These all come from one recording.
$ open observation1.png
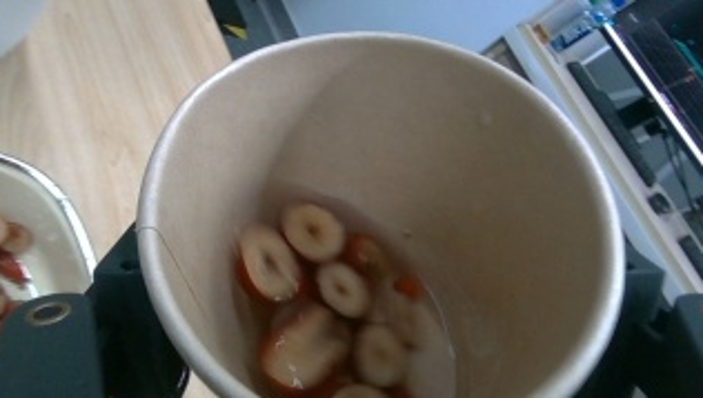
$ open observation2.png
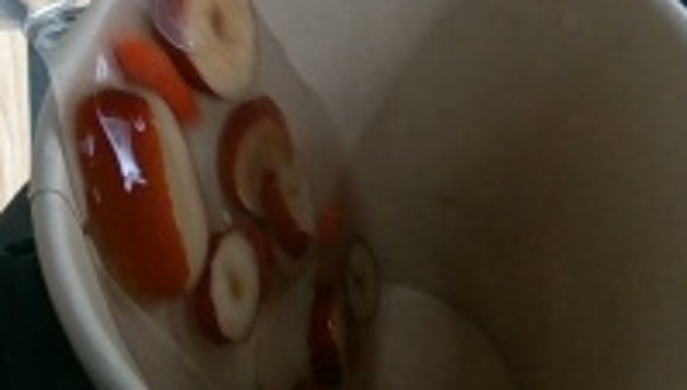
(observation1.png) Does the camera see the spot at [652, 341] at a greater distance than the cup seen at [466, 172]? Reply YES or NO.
NO
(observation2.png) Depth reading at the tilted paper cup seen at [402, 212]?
It's 140 mm away.
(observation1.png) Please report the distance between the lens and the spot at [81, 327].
60 mm, roughly.
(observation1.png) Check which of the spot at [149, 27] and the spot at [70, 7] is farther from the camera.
The spot at [149, 27].
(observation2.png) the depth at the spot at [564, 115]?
Estimated at 102 mm.
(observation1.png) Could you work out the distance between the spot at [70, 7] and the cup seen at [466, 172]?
446 mm or so.
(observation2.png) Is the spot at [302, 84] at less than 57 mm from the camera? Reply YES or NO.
NO
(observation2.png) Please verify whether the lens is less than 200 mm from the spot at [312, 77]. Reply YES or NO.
YES
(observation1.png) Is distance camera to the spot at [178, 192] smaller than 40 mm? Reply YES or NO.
NO
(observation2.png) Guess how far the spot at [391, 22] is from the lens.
111 mm or so.
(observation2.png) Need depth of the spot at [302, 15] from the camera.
104 mm.
